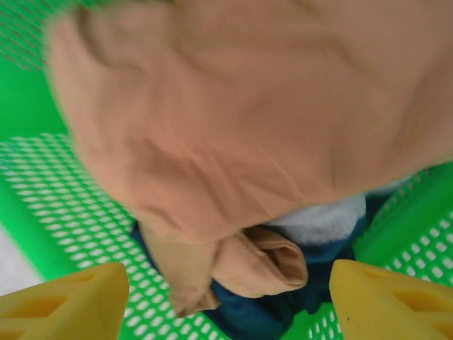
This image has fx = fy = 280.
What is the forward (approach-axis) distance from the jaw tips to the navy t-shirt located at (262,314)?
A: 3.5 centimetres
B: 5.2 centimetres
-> B
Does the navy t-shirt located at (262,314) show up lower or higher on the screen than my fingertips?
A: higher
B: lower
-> B
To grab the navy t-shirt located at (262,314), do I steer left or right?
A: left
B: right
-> B
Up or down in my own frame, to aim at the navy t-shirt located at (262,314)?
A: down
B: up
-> A
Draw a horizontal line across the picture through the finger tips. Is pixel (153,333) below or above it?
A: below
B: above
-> A
